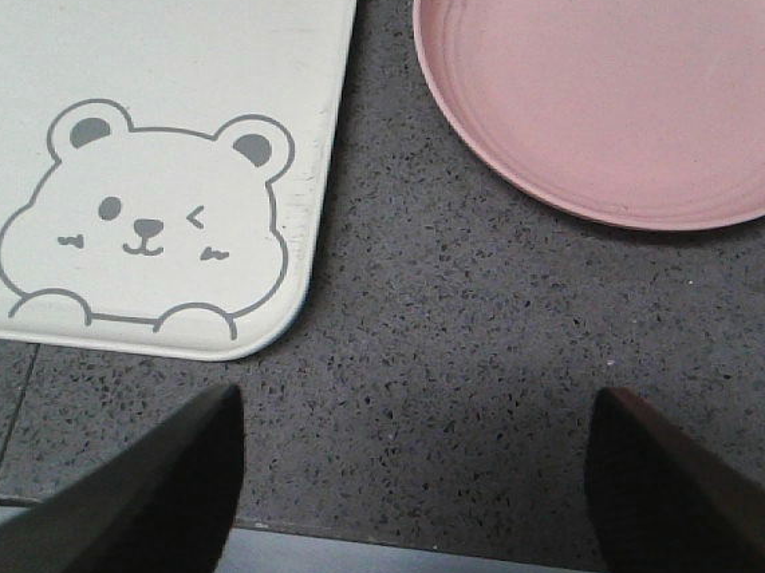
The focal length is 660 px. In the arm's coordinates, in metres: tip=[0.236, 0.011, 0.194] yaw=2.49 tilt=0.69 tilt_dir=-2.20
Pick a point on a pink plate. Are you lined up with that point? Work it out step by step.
Pink plate: at (653, 99)
Spot straight below the gripper: (417, 463)
Gap right in the picture ≈ 0.104 m
Gap up in the picture ≈ 0.161 m
Picture right, in the arm's axes = (cos(yaw), sin(yaw)) = (cos(2.49), sin(2.49)) = (-0.795, 0.606)
Picture up, in the arm's axes = (-sin(yaw), cos(yaw)) = (-0.606, -0.795)
Move = gap right × picture right + gap up × picture up = 0.104 × (-0.795, 0.606) + 0.161 × (-0.606, -0.795) = (-0.180, -0.065) m
New position = tip + move = (0.236, 0.011) + (-0.180, -0.065) = (0.056, -0.054) m
Distance to move = √((-0.180)² + (-0.065)²) = 0.191 m
Lined up (within 0.02 m)? 0.191 ≥ 0.02, so no
